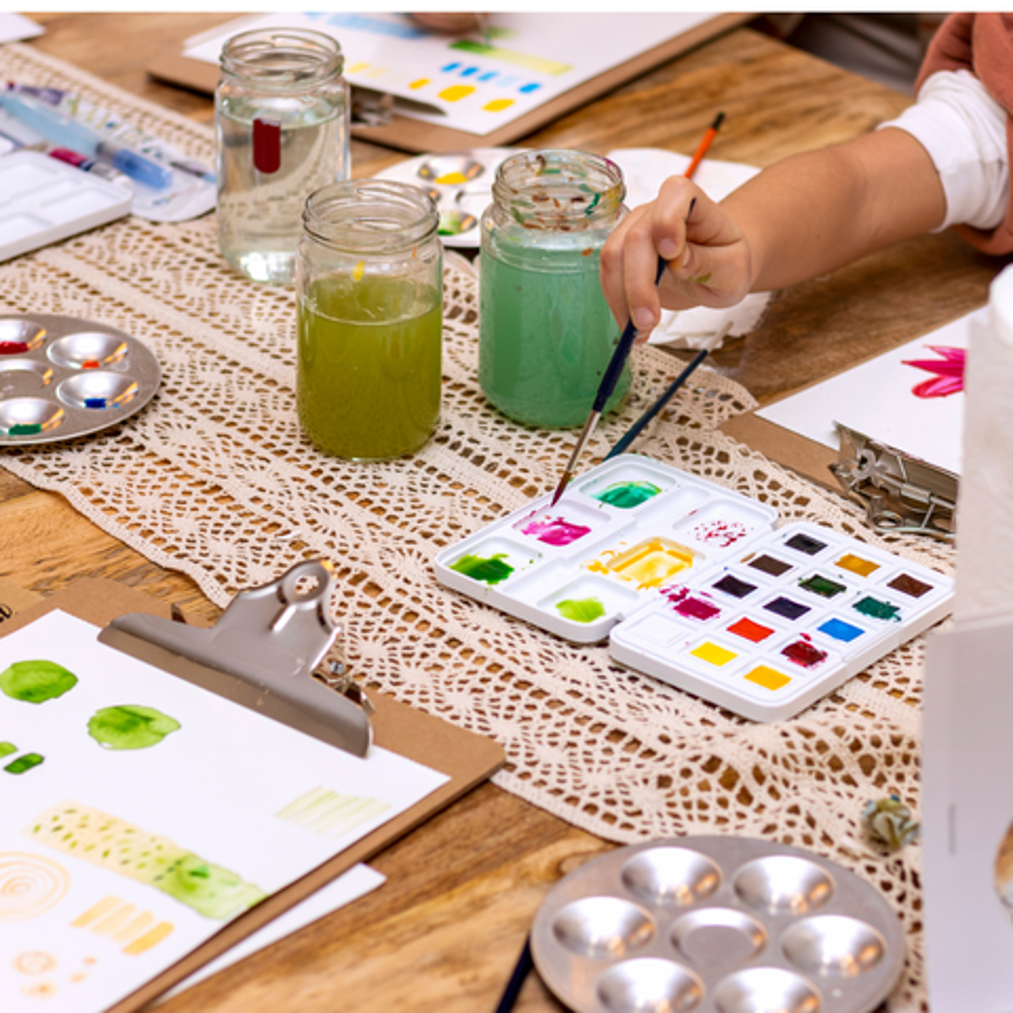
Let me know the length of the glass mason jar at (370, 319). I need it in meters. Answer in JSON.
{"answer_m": 0.112}

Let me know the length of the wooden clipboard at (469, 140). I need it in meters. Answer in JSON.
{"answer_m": 0.340}

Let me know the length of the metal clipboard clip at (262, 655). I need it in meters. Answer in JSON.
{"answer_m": 0.092}

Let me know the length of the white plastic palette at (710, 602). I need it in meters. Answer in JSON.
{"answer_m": 0.185}

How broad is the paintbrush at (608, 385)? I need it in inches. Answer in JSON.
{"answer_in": 0.2}

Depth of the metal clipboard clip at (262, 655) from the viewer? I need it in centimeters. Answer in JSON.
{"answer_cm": 74.3}

